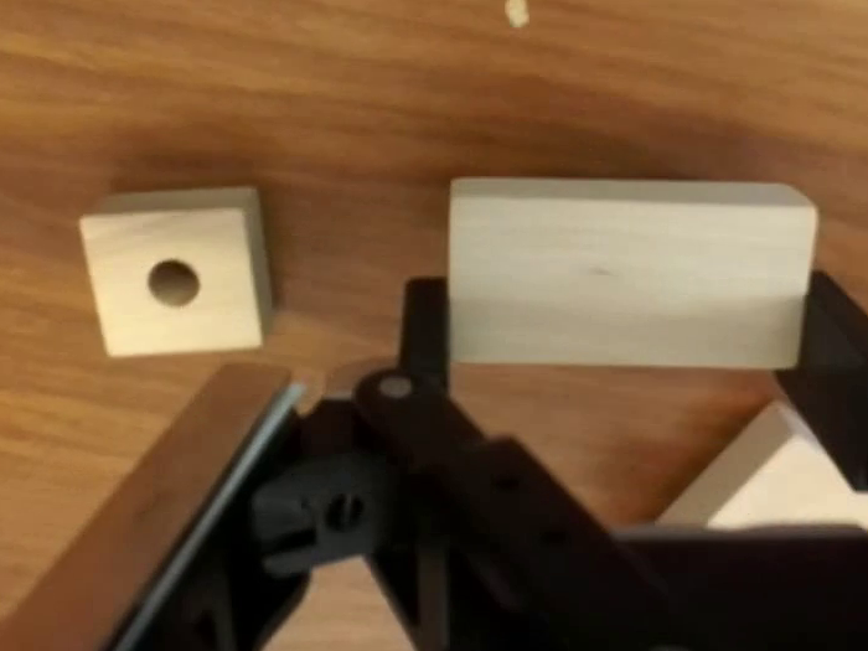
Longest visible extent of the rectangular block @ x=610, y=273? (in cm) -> Roughly 6.0 centimeters.
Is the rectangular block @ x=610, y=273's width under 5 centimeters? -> Yes.
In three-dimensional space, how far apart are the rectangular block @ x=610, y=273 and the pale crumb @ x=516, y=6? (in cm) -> Looks like 5.2 centimeters.
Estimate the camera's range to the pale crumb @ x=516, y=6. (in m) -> 0.166 meters.
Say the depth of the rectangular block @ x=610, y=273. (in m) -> About 0.154 meters.
